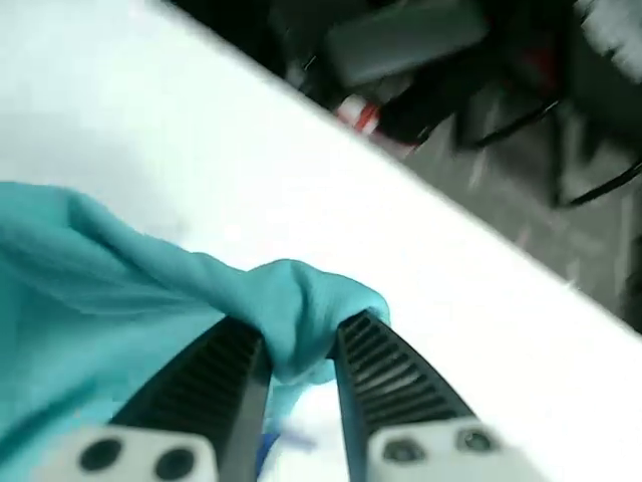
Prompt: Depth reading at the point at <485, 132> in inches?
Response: 59.0

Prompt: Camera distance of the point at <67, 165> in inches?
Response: 10.5

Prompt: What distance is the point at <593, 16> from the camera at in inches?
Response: 50.1

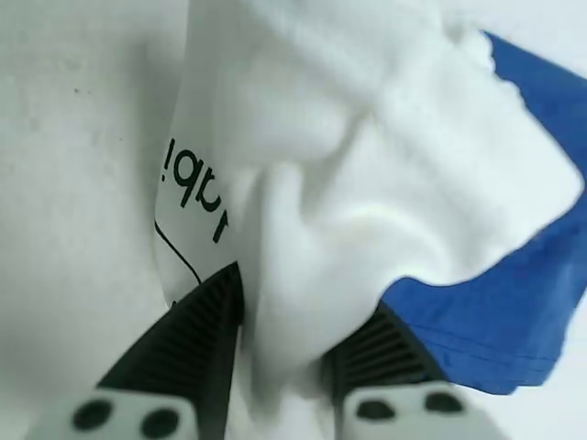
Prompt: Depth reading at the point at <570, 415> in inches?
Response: 10.4

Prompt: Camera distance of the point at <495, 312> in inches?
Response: 8.3

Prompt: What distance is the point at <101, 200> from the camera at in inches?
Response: 8.3

